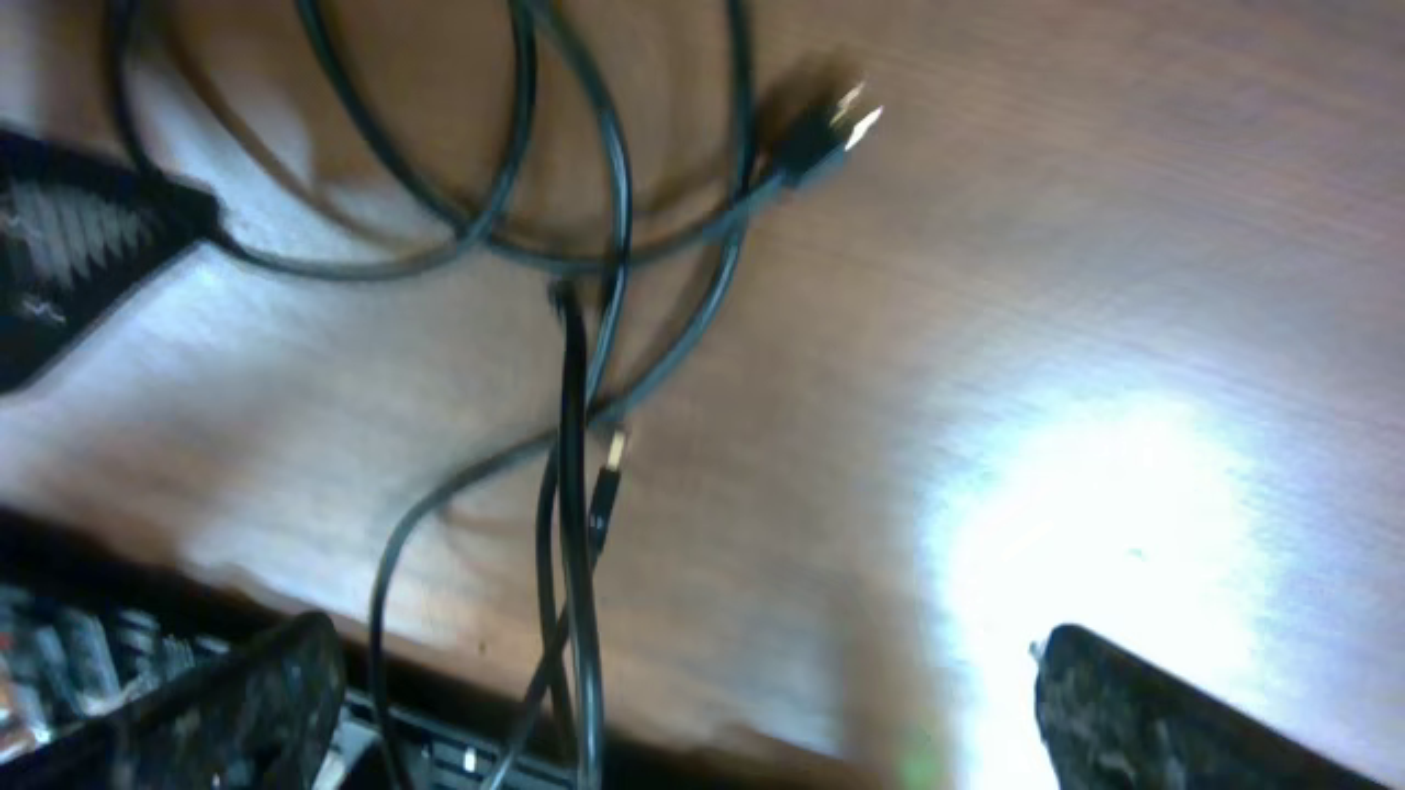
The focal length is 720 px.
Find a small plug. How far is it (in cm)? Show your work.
Pixel: (830, 123)
Opposite edges: (781, 176), (861, 96)
Apparent size = √((861 - 781)² + (176 - 96)²) = 113 px
Physical size ≈ 2.9 cm
Depth = focal length · physical size / apparent size = 720 · 2.9 / 113 = 18.5 cm
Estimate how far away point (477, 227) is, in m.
0.228
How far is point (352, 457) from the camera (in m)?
0.289
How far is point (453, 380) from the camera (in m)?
0.260
